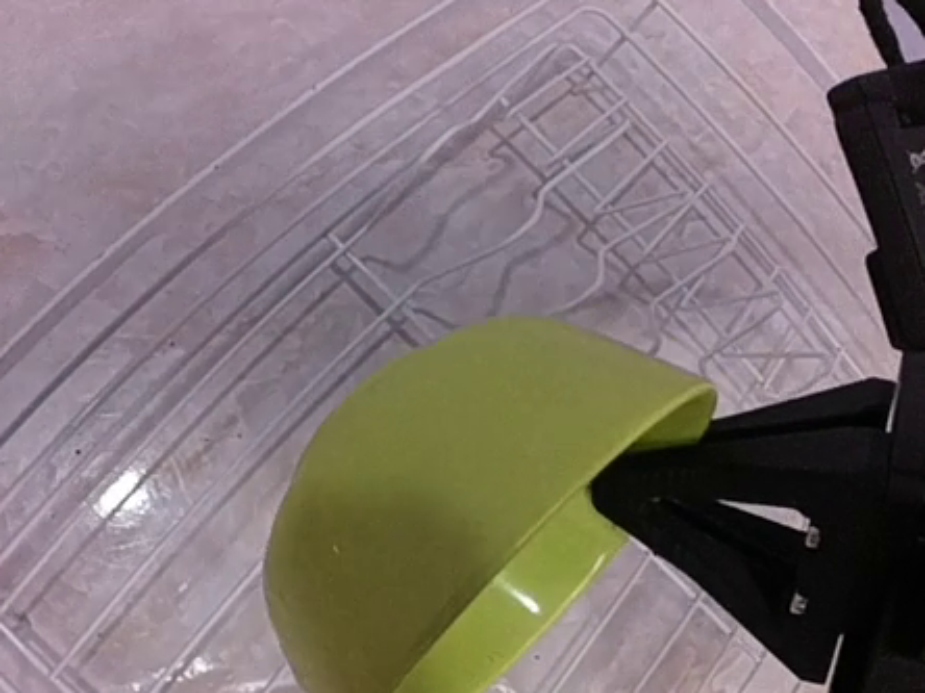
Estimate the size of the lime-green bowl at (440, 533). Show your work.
Physical size ≈ 9.9 cm
Edge pixels: (296, 674), (609, 339)
Apparent size = √((609 − 296)² + (674 − 339)²) = 458 px
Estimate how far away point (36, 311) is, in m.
0.246
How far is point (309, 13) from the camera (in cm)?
31.1
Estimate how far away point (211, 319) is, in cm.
27.5
